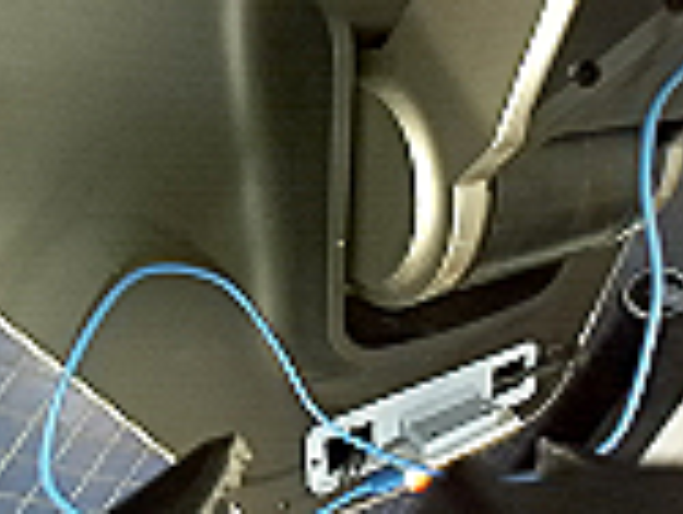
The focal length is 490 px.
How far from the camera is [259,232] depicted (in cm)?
25.5

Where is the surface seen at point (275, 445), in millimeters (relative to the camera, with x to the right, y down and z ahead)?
(-41, 118, 300)

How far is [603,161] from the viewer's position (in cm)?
24.5

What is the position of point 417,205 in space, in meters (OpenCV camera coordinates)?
(0.032, -0.022, 0.210)

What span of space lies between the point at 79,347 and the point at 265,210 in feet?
0.368

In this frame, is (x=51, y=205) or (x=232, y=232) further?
(x=232, y=232)

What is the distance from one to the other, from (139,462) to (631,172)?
2.108ft

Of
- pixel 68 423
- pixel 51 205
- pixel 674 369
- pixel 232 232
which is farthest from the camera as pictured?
pixel 674 369

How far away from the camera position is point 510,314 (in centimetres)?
35.4

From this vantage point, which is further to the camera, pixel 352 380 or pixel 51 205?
pixel 352 380

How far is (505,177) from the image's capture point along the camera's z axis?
0.690 feet

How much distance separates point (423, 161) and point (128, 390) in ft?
0.592

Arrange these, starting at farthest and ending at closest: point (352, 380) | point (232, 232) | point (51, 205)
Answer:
1. point (352, 380)
2. point (232, 232)
3. point (51, 205)

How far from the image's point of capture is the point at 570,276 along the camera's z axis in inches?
16.78

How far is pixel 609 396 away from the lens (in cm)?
140.5

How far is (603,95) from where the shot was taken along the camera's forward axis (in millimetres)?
183

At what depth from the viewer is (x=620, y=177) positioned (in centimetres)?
25.5

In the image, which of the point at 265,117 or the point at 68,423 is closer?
the point at 265,117

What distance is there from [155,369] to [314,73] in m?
0.164

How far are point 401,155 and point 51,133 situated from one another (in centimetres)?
14.8

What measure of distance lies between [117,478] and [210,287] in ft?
1.701

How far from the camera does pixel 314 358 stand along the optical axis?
0.291 m

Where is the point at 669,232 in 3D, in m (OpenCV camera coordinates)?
(0.729, -0.054, 1.168)
